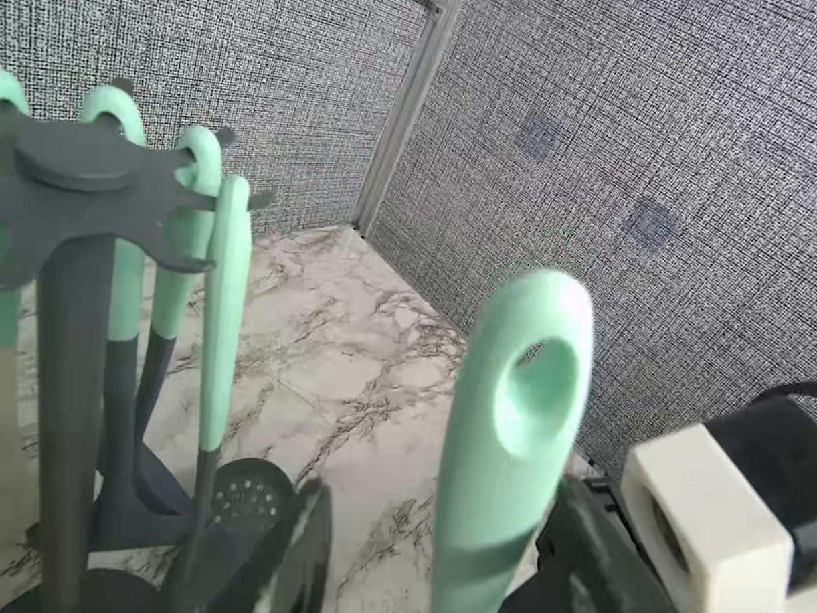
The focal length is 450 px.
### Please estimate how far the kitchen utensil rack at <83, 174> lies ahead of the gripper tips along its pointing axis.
1.9 inches

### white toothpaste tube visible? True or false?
false

